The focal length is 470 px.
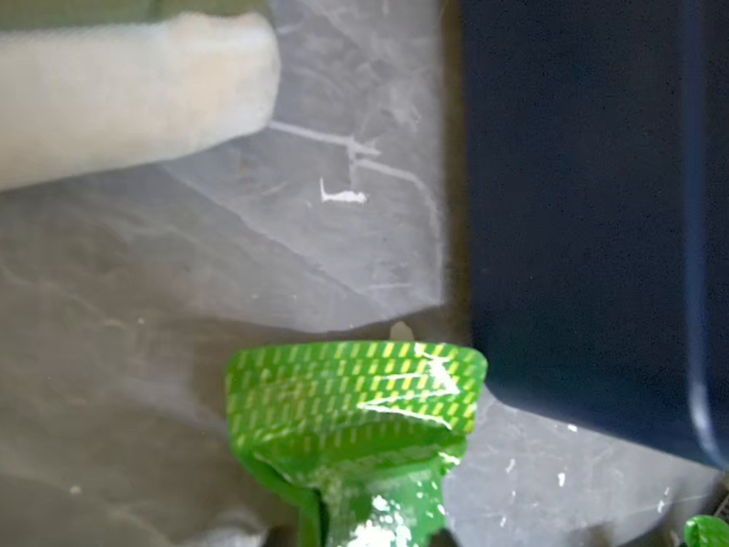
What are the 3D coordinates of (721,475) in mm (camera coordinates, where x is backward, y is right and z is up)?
(-228, 173, -92)

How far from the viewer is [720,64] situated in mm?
80

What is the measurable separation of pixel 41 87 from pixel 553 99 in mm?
102

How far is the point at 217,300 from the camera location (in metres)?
0.103

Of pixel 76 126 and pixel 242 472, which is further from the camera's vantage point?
pixel 242 472

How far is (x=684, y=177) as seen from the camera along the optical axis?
85mm

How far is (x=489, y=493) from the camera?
0.483 ft

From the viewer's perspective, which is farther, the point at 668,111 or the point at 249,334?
the point at 249,334

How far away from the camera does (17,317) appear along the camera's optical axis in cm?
8.4

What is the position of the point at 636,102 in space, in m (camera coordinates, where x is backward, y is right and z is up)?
(-0.091, 0.051, 0.030)

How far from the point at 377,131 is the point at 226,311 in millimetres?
58

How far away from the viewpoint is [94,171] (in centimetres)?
8.5

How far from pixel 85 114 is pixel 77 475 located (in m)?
0.065

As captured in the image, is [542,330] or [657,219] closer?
[657,219]

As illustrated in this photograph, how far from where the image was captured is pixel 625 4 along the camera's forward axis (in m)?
0.092

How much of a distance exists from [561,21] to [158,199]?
0.307ft

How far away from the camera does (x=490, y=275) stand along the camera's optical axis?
129mm

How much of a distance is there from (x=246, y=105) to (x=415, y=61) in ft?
0.184

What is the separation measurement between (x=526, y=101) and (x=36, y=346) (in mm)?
117

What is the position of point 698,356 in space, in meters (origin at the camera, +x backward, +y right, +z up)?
(-0.086, 0.060, -0.014)

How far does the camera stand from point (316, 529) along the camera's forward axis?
9.2 cm
